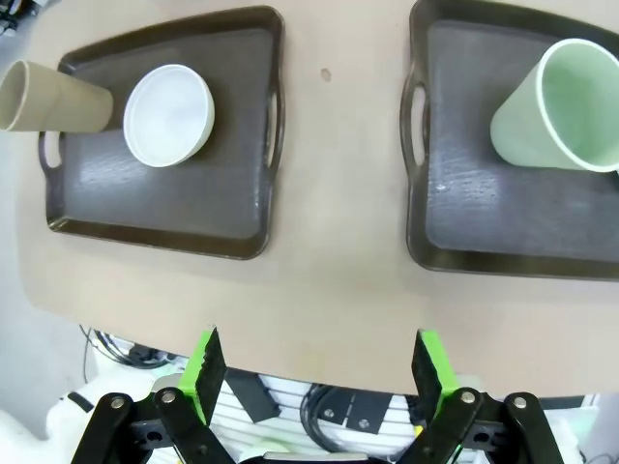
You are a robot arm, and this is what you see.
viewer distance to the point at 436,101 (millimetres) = 326
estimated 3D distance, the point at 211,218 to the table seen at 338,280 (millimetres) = 164
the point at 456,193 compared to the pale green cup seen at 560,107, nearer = pale green cup seen at 560,107
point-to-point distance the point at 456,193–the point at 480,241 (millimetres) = 56
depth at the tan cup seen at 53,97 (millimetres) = 282
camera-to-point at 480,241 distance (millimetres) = 337
